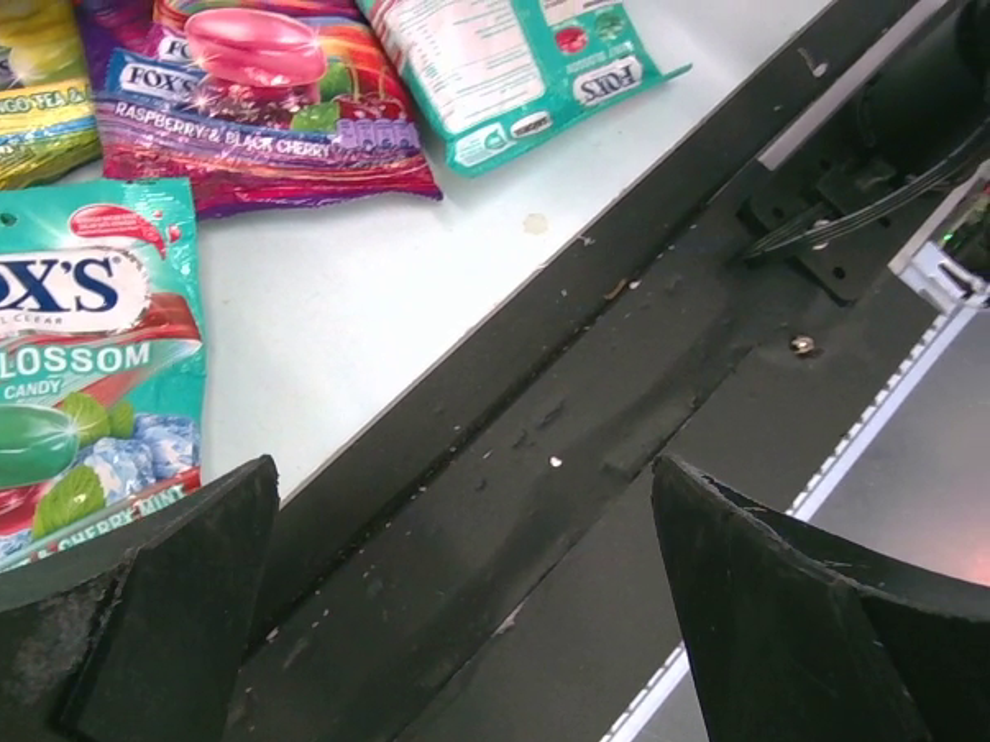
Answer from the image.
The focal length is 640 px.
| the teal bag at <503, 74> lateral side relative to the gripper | right |
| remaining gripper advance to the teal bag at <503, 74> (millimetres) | 203 |
